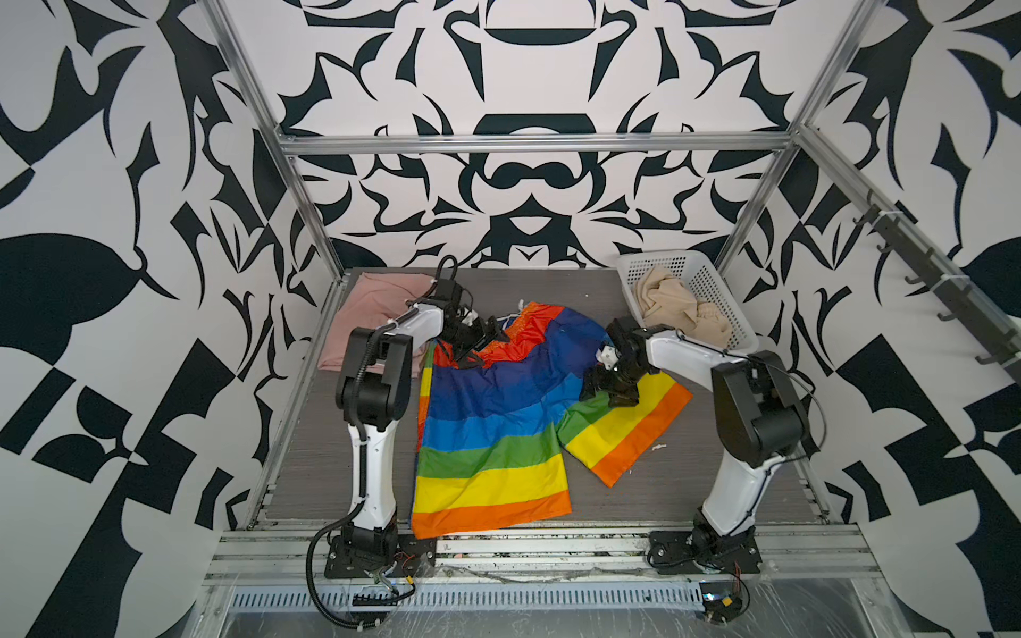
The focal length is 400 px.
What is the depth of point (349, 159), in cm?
101.1
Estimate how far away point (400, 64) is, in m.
0.84
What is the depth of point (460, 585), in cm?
72.5
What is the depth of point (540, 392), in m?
0.95
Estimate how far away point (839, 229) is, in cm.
83.7
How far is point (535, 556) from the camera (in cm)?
76.8
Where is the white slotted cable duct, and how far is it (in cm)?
(661, 594), 72.0 cm
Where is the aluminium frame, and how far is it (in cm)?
(605, 556), 76.5 cm
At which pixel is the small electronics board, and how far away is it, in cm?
(721, 603), 71.3 cm
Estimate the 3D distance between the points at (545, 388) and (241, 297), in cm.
69.5
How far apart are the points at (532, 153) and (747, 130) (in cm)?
51.3
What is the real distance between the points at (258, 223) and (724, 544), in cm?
111.4
